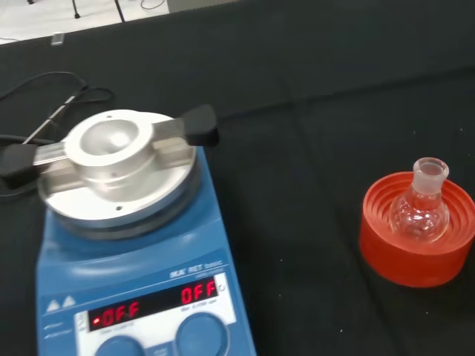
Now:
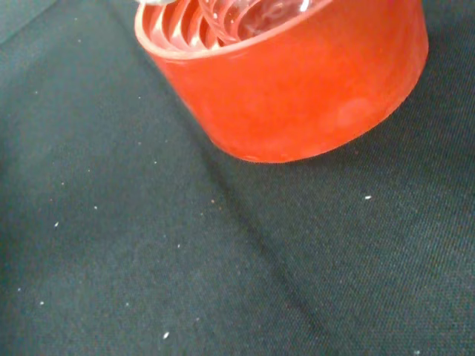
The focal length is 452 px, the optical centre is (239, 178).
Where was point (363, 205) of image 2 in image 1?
[423, 314]
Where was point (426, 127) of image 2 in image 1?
[453, 296]
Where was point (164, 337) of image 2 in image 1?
[340, 331]
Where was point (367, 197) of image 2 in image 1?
[426, 312]
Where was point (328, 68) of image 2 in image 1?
[432, 267]
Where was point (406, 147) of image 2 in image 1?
[444, 300]
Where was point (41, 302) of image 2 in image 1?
[280, 296]
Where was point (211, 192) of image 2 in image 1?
[362, 281]
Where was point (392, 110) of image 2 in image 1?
[443, 283]
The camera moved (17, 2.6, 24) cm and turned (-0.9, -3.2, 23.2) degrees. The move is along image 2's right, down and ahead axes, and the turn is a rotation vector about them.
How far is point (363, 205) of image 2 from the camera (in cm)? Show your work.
Match in image 1: (423, 314)
Lens distortion: small
Corrected for the turn = (423, 314) rotated by (0.9, 3.2, -23.2) degrees = (491, 220)
Shift in x = 491 − 363 = 128 px
Pixels from centre = 491 − 239 = 252 px
Depth = (focal length × move right − pixels from centre × move ahead) / shift = (452 × 17 − 252 × 24) / 128 = (7684 − 6048) / 128 = 1636 / 128 = 12.8 cm
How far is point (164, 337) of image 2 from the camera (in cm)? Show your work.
Match in image 1: (340, 331)
Lens distortion: small
Corrected for the turn = (340, 331) rotated by (0.9, 3.2, -23.2) degrees = (417, 268)
Shift in x = 417 − 164 = 253 px
Pixels from centre = 417 − 239 = 178 px
Depth = (focal length × move right − pixels from centre × move ahead) / shift = (452 × 17 − 178 × 24) / 253 = (7684 − 4272) / 253 = 3412 / 253 = 13.5 cm
